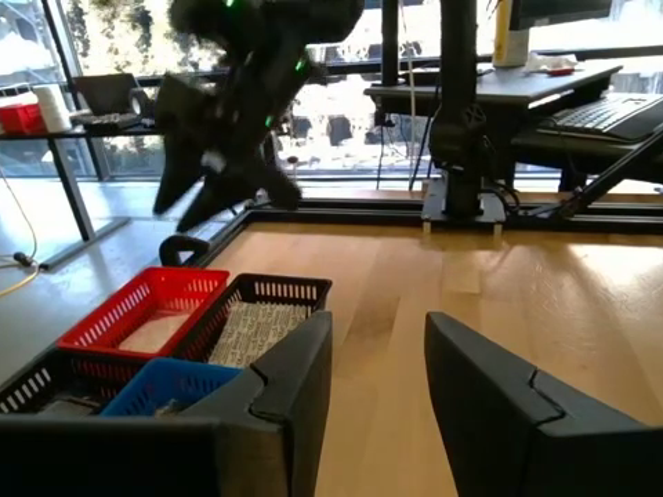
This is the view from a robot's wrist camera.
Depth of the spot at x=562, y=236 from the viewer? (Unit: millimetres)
Estimated at 654 millimetres.
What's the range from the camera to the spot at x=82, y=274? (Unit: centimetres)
Somewhere near 247.6 centimetres.
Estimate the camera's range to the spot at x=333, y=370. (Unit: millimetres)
Roughly 434 millimetres.
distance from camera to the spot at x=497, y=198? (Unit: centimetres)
Around 74.1 centimetres.
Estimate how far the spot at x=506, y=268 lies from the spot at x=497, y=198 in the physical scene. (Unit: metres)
0.198 metres
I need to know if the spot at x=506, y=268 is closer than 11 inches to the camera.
No
